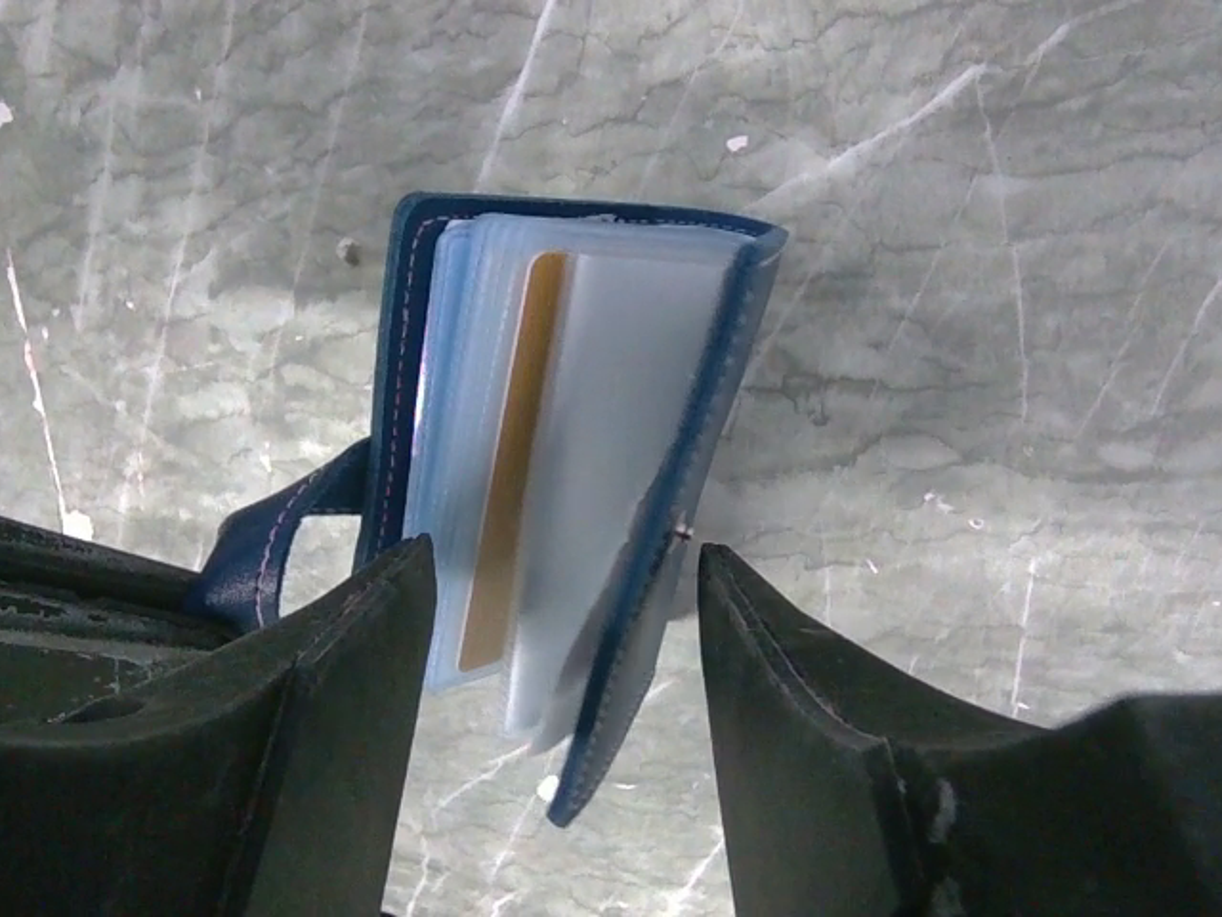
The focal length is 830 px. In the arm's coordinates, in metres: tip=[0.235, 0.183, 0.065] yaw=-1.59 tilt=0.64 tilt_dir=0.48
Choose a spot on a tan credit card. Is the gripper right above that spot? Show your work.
Tan credit card: at (487, 621)
Going straight down, the gripper lands at: (563, 558)
Offset right in the image: about -0.012 m
Offset up in the image: about -0.011 m
Image right, in the arm's axes = (cos(yaw), sin(yaw)) = (cos(-1.59), sin(-1.59)) = (-0.019, -1.000)
Image up, in the arm's axes = (-sin(yaw), cos(yaw)) = (1.000, -0.019)
Move = offset right * image right + offset up * image up = -0.012 * (-0.019, -1.000) + (-0.011) * (1.000, -0.019) = (-0.011, 0.012) m
Target = tip + move = (0.235, 0.183) + (-0.011, 0.012) = (0.224, 0.195) m
Distance to move = sqrt((-0.011)^2 + 0.012^2) = 0.016 m
Lined up (within 0.02 m)? 0.016 < 0.02, so yes
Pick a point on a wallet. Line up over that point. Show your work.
Wallet: at (571, 306)
Going straight down, the gripper lands at: (563, 558)
Offset right in the image: about 0.006 m
Offset up in the image: about 0.047 m
Image right, in the arm's axes = (cos(yaw), sin(yaw)) = (cos(-1.59), sin(-1.59)) = (-0.019, -1.000)
Image up, in the arm's axes = (-sin(yaw), cos(yaw)) = (1.000, -0.019)
Move = offset right * image right + offset up * image up = 0.006 * (-0.019, -1.000) + 0.047 * (1.000, -0.019) = (0.047, -0.007) m
Target = tip + move = (0.235, 0.183) + (0.047, -0.007) = (0.282, 0.176) m
Distance to move = sqrt(0.047^2 + (-0.007)^2) = 0.048 m
Already lined up (within 0.02 m)? 0.048 >= 0.02, so no
